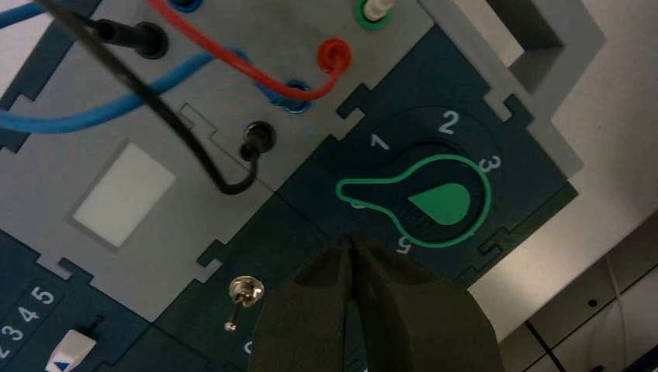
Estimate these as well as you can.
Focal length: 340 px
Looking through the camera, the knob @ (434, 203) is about 138 millimeters away.
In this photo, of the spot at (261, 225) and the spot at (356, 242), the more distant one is the spot at (261, 225).
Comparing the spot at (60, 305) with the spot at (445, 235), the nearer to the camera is the spot at (445, 235).
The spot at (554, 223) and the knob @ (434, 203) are 190 millimeters apart.
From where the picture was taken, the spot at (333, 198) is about 158 millimeters away.
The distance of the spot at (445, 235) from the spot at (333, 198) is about 52 millimeters.
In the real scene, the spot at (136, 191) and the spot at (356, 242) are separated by 104 millimeters, point to point.
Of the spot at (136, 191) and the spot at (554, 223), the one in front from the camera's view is the spot at (136, 191).
